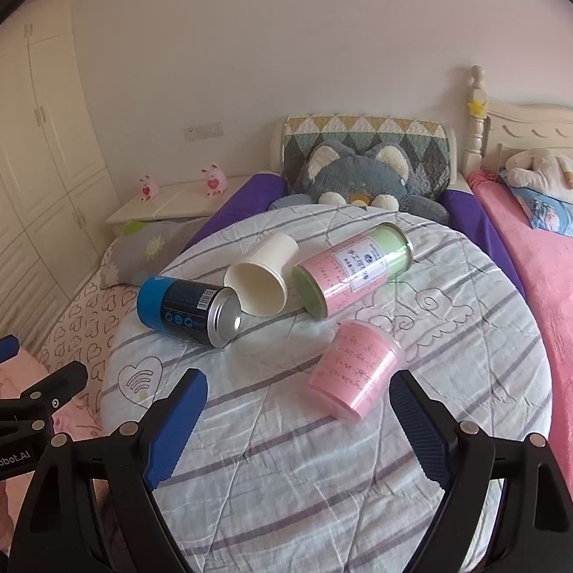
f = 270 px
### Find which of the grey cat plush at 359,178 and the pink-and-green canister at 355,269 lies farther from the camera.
It would be the grey cat plush.

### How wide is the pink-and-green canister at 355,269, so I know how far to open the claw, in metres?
Approximately 0.061 metres.

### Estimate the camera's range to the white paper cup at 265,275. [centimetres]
Maybe 28.3 centimetres.

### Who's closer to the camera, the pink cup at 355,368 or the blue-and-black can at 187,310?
Should be the pink cup.

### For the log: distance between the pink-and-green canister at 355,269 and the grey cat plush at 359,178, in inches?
approx 28.1 inches

